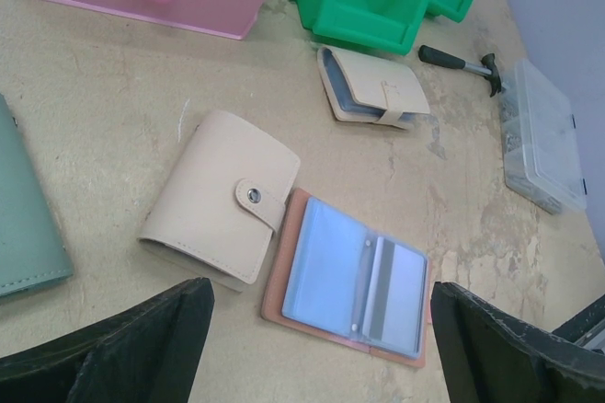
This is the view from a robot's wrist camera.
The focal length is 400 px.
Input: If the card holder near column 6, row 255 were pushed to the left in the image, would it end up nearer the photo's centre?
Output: no
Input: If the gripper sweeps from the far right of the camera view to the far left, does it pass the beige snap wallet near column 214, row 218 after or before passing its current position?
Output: after
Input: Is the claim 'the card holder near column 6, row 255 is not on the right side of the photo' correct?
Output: yes
